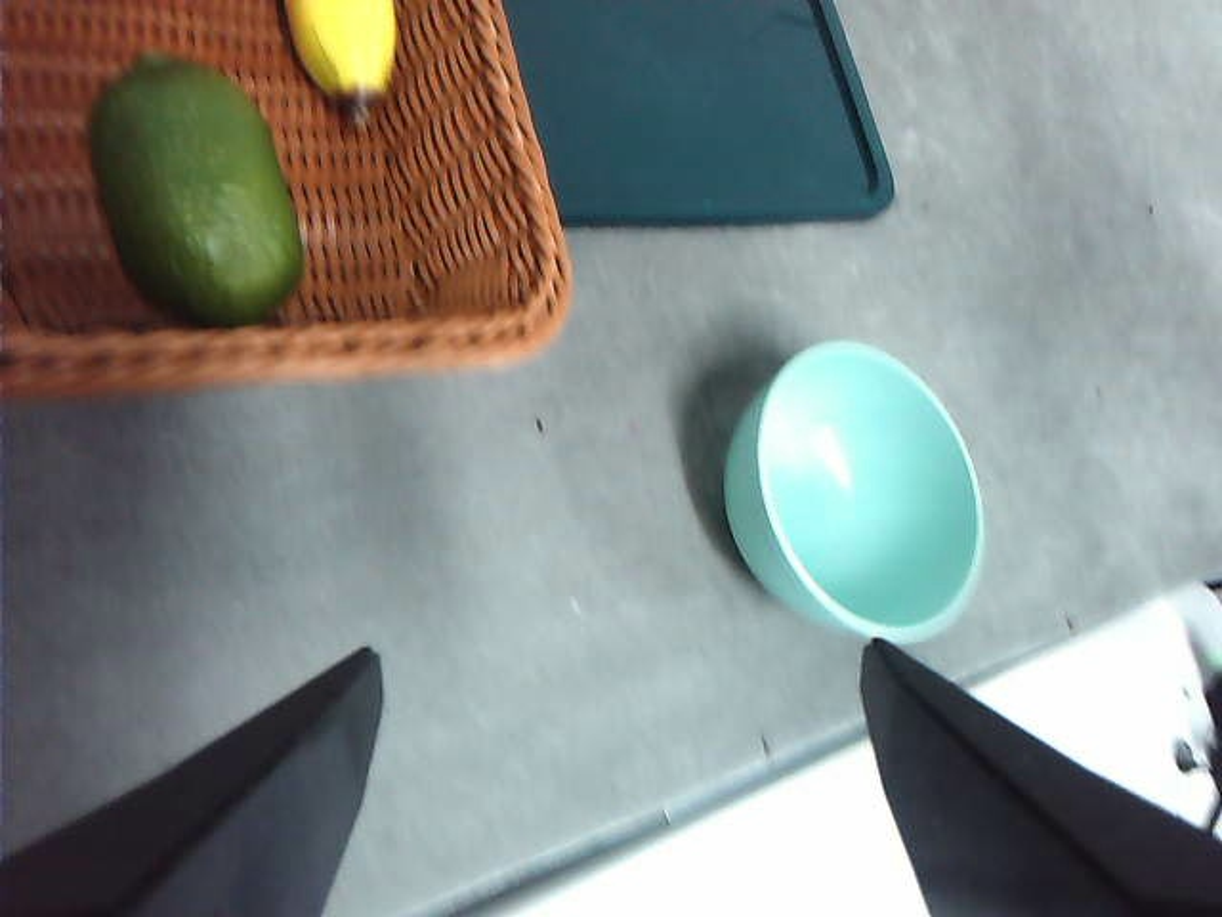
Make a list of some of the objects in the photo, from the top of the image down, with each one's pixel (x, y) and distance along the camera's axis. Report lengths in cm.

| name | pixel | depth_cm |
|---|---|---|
| yellow banana | [346, 46] | 29.9 |
| dark teal tray | [646, 111] | 41.3 |
| green avocado | [197, 203] | 24.1 |
| brown wicker basket | [432, 230] | 32.1 |
| mint green cup | [852, 493] | 40.8 |

